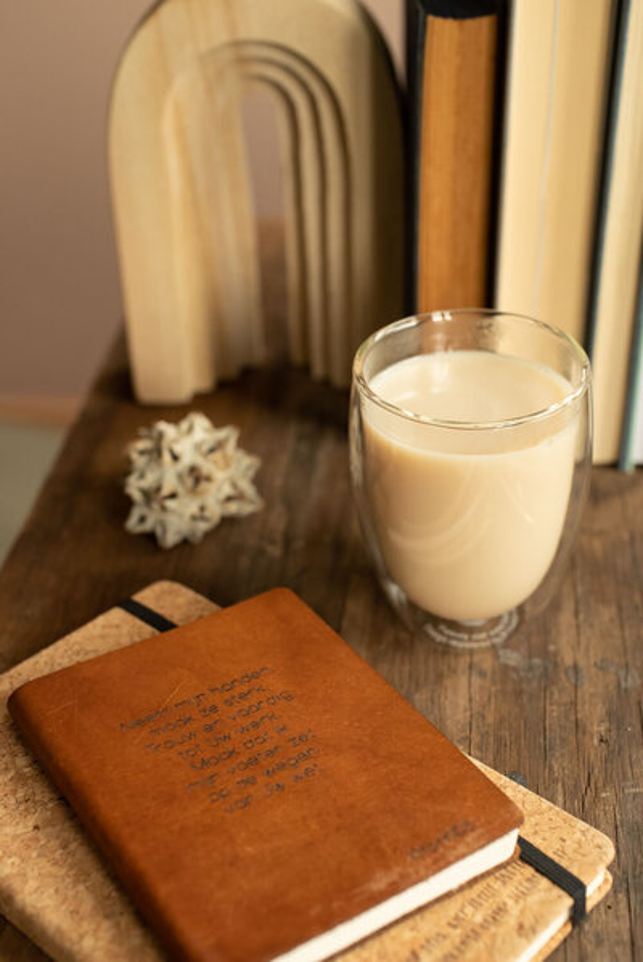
<question>Bigger object, the glass rim seen at column 471, row 424 or the glass mug seen at column 470, row 468? answer pls
Answer in a sentence.</question>
<answer>It'd be the glass mug.</answer>
<question>Planning a pinch grasp on the glass mug seen at column 470, row 468: how wide is it? Tell me briefly.</question>
<answer>About 9 cm, judging by the image.</answer>
<question>Depth to the glass rim seen at column 471, row 424, please. Tell me briefly.</question>
<answer>Roughly 54 cm.</answer>
<question>I'd like the distance from the camera to the black elastic band closure seen at column 556, row 876. Tell me briefly.</question>
<answer>Estimated at 50 cm.</answer>
